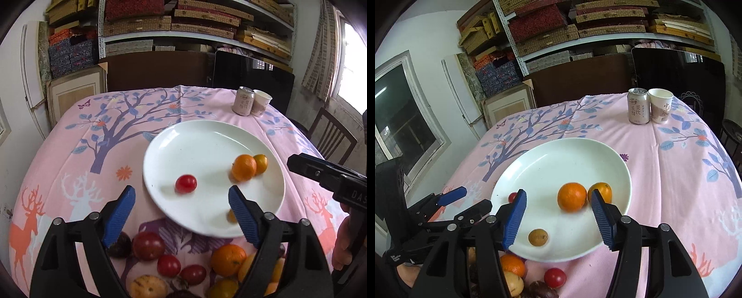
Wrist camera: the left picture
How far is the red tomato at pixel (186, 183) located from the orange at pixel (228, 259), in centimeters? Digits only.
12.1
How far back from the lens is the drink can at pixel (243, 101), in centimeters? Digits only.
40.7
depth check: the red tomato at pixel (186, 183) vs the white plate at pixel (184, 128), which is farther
white plate
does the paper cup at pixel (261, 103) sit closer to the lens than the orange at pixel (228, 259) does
No.
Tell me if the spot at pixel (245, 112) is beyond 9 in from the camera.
Yes.
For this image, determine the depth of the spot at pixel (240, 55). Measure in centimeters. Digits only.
88.6
